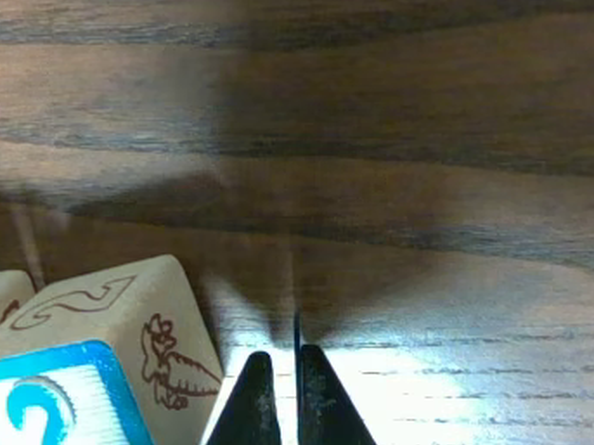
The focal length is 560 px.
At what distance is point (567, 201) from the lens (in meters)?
0.092

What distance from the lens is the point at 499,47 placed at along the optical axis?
3.39 inches

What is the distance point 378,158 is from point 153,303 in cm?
4.4

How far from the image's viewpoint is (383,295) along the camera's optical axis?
0.332 ft

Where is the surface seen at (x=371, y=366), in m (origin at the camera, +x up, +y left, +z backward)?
(-0.026, -0.014, -0.106)

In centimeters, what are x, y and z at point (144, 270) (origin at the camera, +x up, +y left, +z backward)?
(-0.8, 2.7, -9.8)

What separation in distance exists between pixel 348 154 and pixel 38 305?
0.059 meters

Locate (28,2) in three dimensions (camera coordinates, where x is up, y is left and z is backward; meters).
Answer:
(0.037, 0.046, -0.091)

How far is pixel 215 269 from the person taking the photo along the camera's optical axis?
0.103 meters

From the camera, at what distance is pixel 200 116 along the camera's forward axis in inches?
3.71

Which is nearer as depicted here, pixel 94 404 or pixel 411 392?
pixel 94 404

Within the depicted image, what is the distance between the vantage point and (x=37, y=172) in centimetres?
10.1

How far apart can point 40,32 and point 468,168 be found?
76mm

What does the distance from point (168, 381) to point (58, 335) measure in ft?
0.061

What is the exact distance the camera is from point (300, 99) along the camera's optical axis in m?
0.092

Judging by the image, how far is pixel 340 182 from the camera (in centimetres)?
9.5

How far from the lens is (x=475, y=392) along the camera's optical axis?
0.346ft

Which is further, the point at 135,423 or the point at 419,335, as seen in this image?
the point at 419,335
